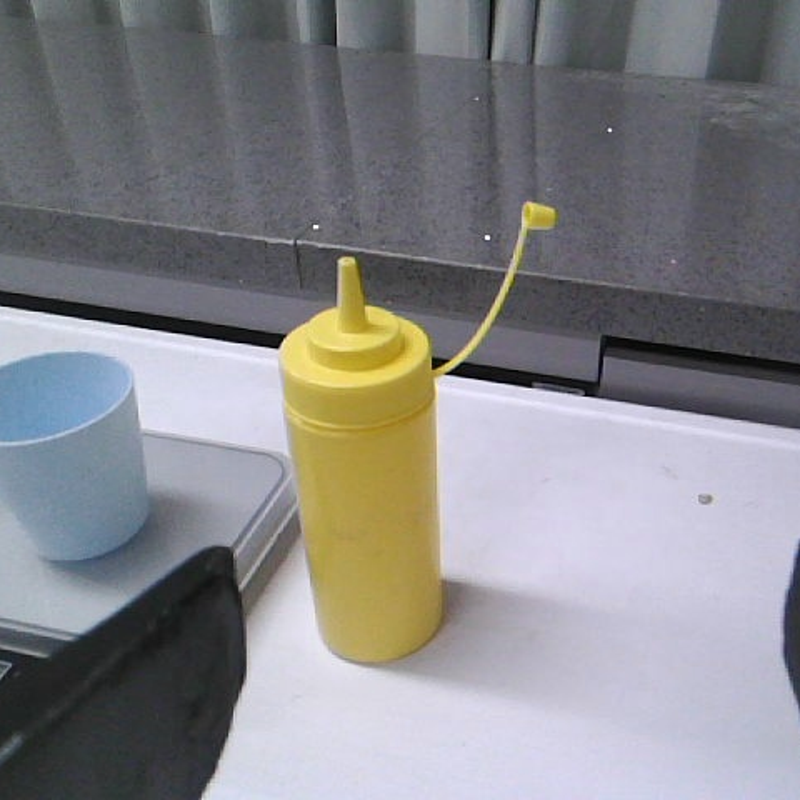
> Based on the photo, which is farther from the gripper's fingertips: the bottle or the scale @ (227, 495)?
the scale
> left or right: which way does the bottle go to reach the cup?
left
